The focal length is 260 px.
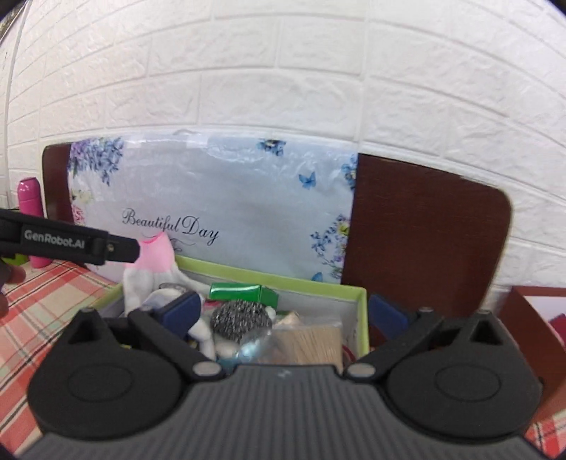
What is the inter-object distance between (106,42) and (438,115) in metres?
0.520

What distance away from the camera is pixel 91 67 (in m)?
0.308

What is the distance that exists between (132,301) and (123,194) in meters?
0.167

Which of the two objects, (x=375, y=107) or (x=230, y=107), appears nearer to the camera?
(x=375, y=107)

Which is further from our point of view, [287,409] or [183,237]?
[183,237]

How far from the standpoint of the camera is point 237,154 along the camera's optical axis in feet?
0.927

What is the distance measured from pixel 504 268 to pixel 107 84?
2.206 ft

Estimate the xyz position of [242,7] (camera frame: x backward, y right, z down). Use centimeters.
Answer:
(-24.1, -5.1, -28.0)

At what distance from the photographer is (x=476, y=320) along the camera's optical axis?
69mm

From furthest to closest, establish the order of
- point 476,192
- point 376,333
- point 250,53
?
point 376,333
point 250,53
point 476,192

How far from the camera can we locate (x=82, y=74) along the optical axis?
12.41 inches

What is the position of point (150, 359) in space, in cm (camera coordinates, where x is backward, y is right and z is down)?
(-5.5, -3.4, 3.3)

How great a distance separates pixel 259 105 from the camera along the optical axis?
0.928ft

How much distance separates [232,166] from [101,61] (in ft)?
1.108

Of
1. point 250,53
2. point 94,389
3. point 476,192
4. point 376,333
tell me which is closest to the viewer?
point 94,389

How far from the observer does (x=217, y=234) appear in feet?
1.046

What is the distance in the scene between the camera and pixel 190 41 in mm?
268

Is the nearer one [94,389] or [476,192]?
[94,389]

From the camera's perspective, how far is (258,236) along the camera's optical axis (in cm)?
30.7

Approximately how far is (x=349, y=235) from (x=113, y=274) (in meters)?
0.408

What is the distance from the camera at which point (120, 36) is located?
0.919ft

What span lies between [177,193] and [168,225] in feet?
0.164

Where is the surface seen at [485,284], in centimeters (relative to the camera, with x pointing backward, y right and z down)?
(-26.0, 26.0, 7.2)
